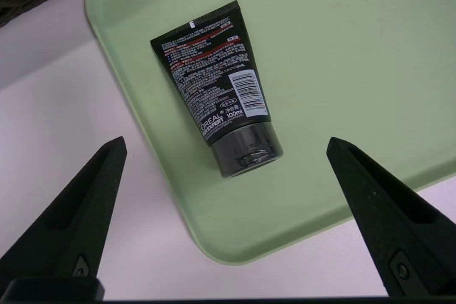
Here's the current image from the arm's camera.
- gripper opening for the tube: 56 millimeters
- camera range to the tube: 195 millimeters
- the white barcode camera depth: 188 millimeters
- the cap distance from lens: 182 millimeters
